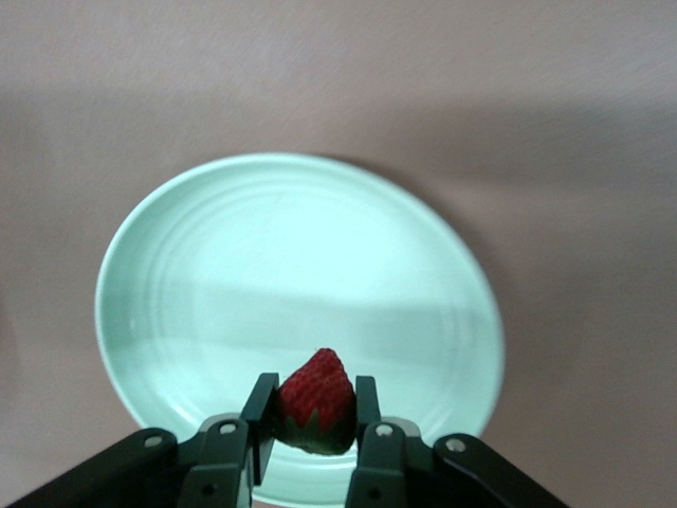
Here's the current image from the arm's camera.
> How wide is the strawberry at [315, 411] where the fingers would close on it? (Unit: centimetres) Leave out the unit.
2.7
> I want the one farther from the camera, the pale mint-green plate at [212, 274] or the strawberry at [315, 411].
pale mint-green plate
